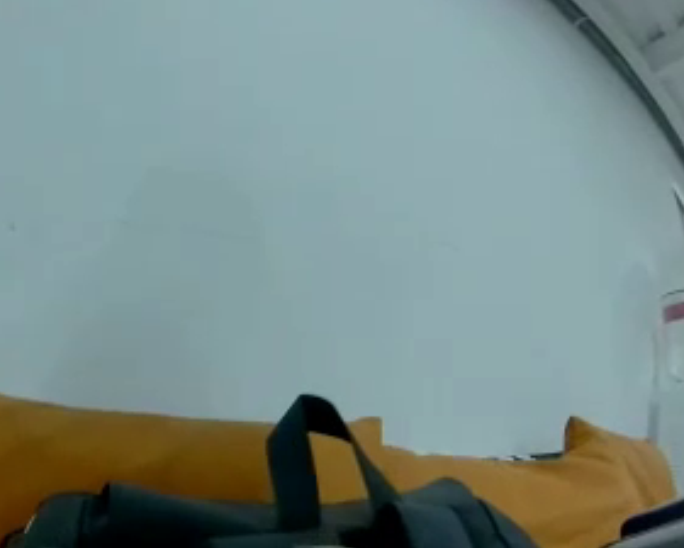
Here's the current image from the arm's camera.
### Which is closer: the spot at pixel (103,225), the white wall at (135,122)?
spot at pixel (103,225)

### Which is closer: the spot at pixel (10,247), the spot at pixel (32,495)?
spot at pixel (32,495)

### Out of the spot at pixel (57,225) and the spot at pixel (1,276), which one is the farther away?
spot at pixel (57,225)

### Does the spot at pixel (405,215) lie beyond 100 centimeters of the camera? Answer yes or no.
No

